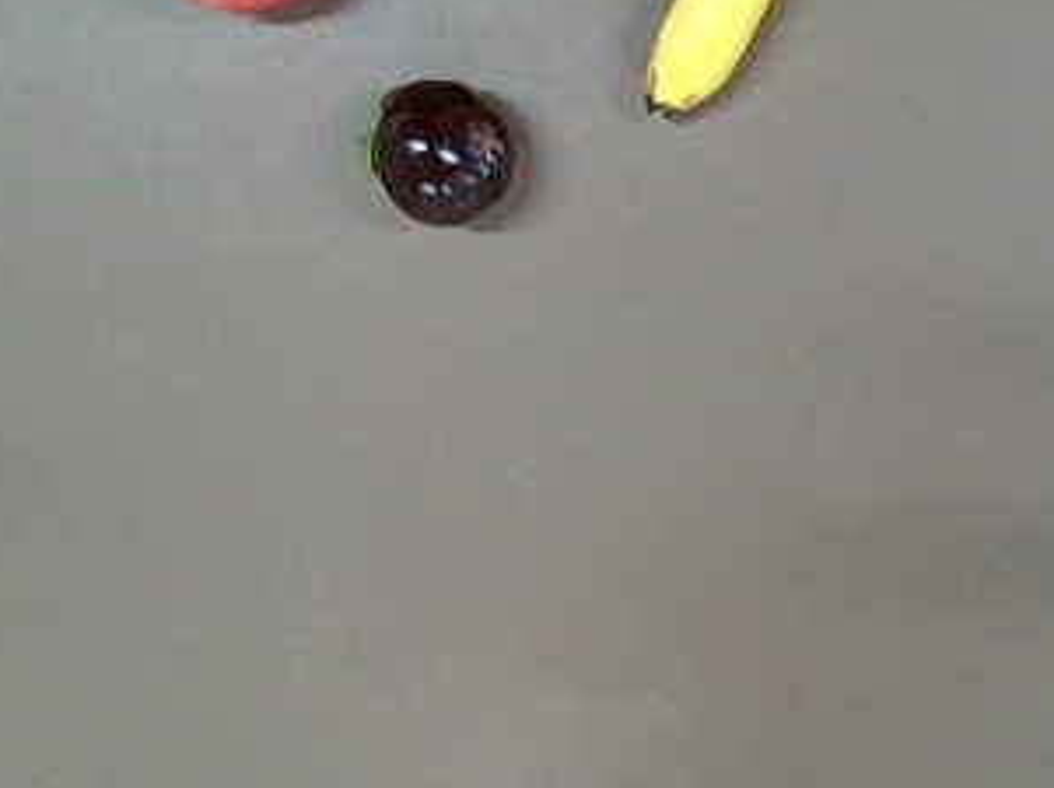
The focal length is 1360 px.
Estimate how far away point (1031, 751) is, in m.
0.640
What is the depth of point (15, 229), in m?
0.625
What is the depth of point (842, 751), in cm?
64.6
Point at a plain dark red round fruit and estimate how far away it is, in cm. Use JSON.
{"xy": [442, 148], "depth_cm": 55.7}
